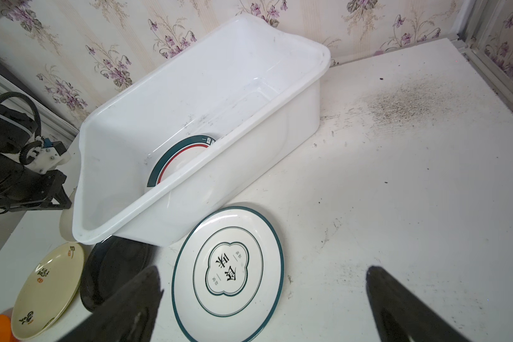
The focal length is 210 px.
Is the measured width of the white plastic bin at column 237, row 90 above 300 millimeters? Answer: yes
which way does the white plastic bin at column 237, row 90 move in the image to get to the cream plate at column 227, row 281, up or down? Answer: down
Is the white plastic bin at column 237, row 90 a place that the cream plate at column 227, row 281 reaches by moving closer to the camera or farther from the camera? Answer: farther
